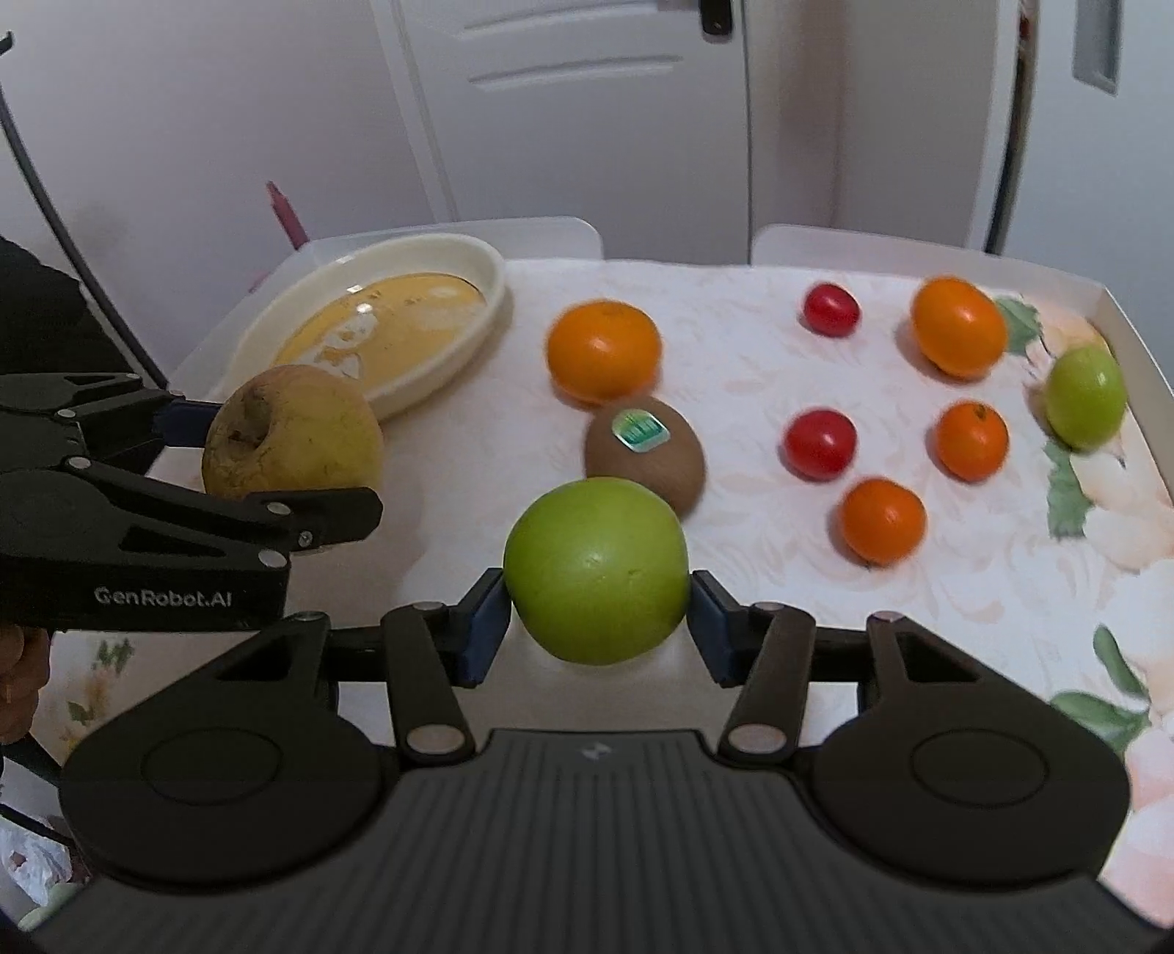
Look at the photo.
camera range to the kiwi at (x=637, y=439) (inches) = 8
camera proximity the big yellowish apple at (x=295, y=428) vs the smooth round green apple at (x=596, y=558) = smooth round green apple
